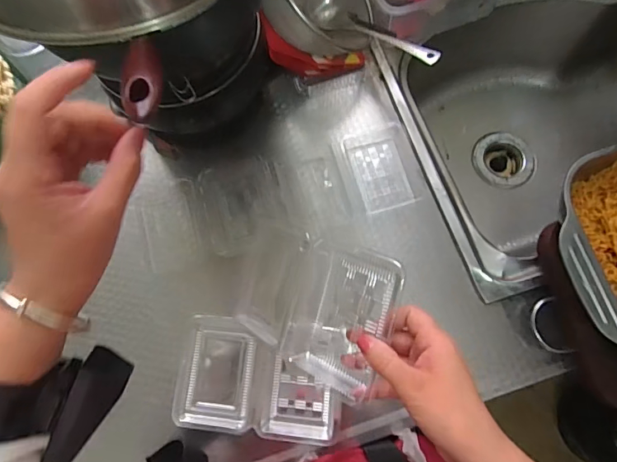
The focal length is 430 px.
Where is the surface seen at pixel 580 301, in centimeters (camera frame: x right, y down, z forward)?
(27.5, 7.0, 44.8)

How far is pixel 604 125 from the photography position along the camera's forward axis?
2.618ft

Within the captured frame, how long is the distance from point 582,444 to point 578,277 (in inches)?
36.36

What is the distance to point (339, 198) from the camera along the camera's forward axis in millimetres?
563

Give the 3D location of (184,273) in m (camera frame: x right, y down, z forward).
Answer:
(-0.153, 0.051, 0.538)

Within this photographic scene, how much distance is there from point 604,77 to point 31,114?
94.6 centimetres

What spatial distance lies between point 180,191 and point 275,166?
0.13 metres

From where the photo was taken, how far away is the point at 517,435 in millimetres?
1227

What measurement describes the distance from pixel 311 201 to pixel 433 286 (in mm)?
184

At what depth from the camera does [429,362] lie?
1.037ft

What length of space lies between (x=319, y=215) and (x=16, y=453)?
37.8 centimetres

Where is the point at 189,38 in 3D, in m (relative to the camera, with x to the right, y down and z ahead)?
(-0.113, -0.182, 0.395)

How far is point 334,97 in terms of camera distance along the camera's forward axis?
2.002 ft

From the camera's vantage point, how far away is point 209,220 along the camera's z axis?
0.55m

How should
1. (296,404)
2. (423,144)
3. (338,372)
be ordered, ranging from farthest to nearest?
(423,144) → (296,404) → (338,372)

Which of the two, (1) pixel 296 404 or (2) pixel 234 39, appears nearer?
(2) pixel 234 39

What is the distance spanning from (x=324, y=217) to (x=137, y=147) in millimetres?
334

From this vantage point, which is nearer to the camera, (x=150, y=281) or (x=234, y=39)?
(x=234, y=39)

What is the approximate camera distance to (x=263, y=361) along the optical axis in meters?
0.50

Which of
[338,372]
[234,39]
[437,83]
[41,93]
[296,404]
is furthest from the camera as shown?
[437,83]

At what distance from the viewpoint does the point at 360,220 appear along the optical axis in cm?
55.8

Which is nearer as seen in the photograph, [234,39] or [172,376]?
[234,39]

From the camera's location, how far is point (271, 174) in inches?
22.22
